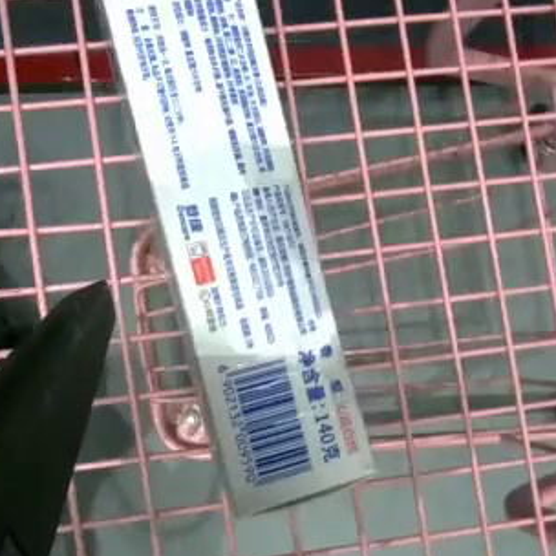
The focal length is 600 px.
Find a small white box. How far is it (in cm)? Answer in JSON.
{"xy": [286, 430], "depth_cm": 18.1}
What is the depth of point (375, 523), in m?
0.852
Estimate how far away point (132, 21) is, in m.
0.173
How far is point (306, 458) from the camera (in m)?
0.182
